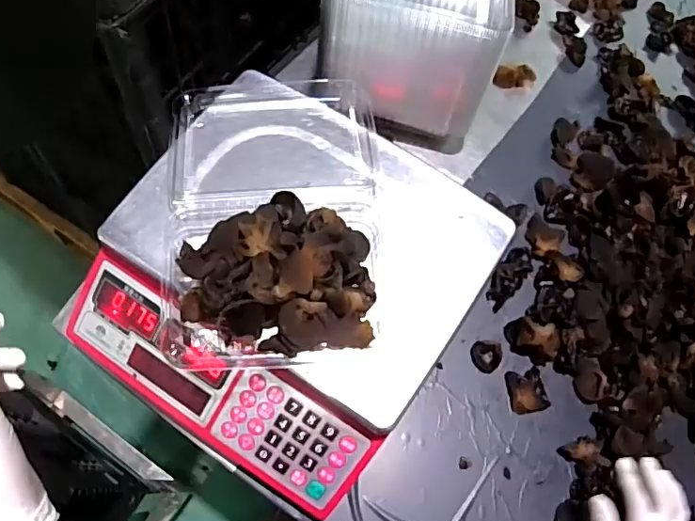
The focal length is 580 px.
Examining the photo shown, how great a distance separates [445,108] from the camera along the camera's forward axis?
0.597 meters

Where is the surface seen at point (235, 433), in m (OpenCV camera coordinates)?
(-0.094, 0.145, 0.462)

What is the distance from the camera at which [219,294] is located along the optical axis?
0.402 m

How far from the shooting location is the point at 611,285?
1.870 feet

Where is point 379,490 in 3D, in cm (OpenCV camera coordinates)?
(3.2, 21.0, 50.1)

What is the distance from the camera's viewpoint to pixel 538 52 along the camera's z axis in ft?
2.426

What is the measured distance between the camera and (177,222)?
45.6 centimetres

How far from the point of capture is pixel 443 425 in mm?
524

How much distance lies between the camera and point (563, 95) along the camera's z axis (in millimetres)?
704

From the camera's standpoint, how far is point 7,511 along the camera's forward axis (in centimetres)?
26.5

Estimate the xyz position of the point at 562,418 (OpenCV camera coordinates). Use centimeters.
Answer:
(22.1, 15.0, 54.0)

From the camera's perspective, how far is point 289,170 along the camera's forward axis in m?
0.491
